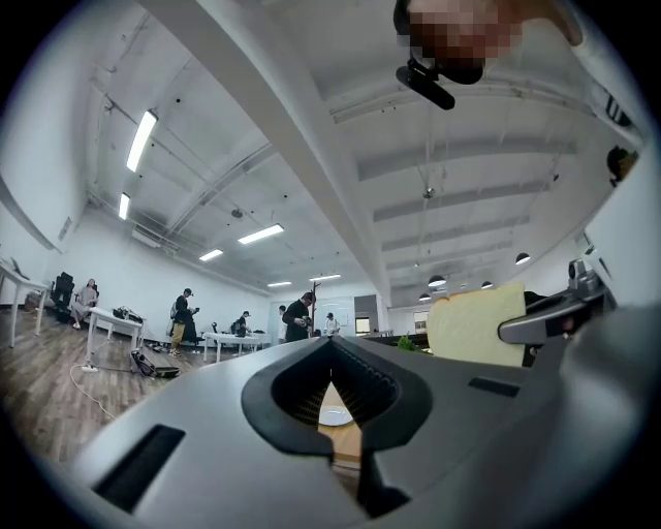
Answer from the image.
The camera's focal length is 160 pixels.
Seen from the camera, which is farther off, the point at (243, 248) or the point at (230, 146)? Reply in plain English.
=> Between the point at (243, 248) and the point at (230, 146), the one lying at greater depth is the point at (243, 248).
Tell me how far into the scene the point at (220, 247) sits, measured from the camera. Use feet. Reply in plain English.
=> Relative to the camera, the point at (220, 247) sits at a depth of 16.8 ft.
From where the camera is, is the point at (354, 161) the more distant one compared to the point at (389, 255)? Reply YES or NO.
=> NO.
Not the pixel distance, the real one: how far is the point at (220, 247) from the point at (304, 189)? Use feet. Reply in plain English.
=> The direct distance between the point at (220, 247) and the point at (304, 189) works out to 13.8 ft.
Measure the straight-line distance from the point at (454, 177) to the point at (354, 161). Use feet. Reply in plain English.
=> The point at (454, 177) and the point at (354, 161) sit about 7.6 ft from each other.
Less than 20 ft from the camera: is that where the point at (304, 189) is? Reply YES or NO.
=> YES.
